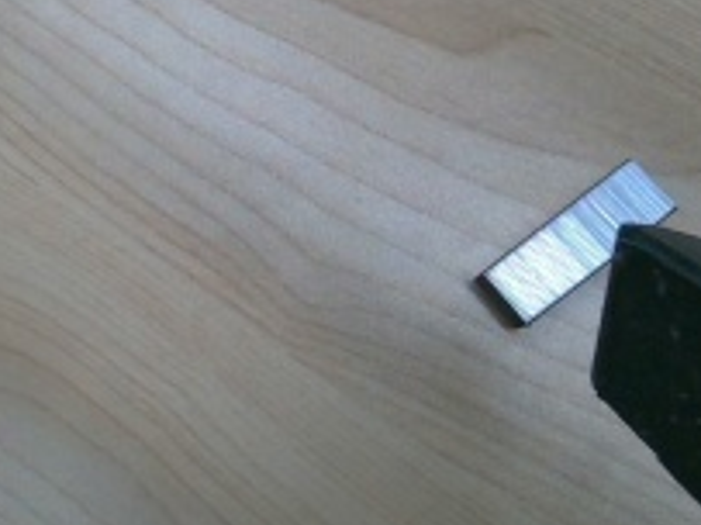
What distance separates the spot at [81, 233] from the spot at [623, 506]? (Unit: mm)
117 mm

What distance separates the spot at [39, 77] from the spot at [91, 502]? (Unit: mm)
93 mm

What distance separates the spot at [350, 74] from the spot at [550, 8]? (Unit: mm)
44 mm

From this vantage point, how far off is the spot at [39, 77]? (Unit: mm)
160 mm

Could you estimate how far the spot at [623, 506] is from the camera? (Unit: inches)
5.8 in

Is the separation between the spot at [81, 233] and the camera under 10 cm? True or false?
False

